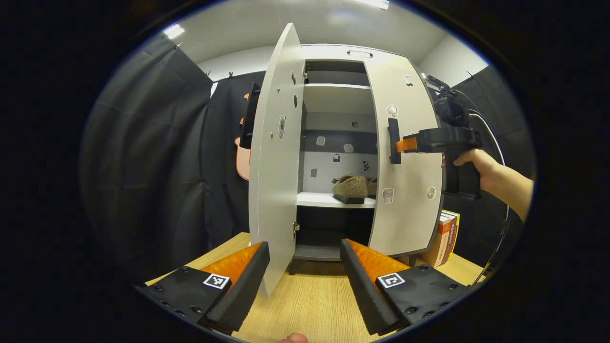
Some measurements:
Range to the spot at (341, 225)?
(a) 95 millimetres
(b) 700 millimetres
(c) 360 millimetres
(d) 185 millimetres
(b)
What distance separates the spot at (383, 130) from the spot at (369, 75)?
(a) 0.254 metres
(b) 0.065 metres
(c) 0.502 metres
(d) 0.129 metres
(a)
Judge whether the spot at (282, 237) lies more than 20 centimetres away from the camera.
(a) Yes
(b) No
(a)
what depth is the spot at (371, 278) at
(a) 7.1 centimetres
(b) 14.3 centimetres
(a)
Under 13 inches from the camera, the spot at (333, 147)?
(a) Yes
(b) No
(b)
